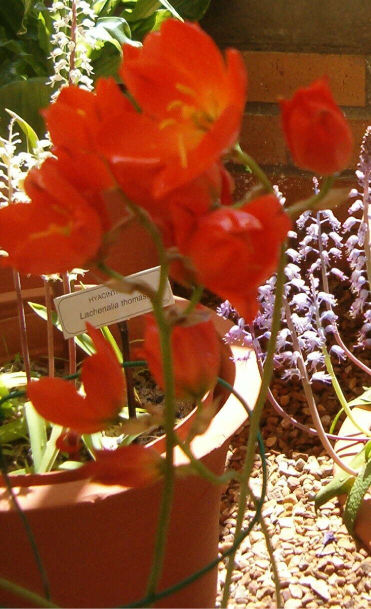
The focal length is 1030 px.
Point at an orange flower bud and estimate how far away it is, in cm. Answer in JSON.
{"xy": [239, 249], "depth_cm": 36.5}
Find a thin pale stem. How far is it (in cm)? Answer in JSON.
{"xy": [258, 416], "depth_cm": 44.0}
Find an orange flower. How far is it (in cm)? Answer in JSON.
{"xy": [184, 100], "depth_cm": 40.2}
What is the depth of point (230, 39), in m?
1.386
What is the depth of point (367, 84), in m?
1.306
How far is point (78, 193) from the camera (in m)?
0.390
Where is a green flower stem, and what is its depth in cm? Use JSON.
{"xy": [168, 450], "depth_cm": 40.4}
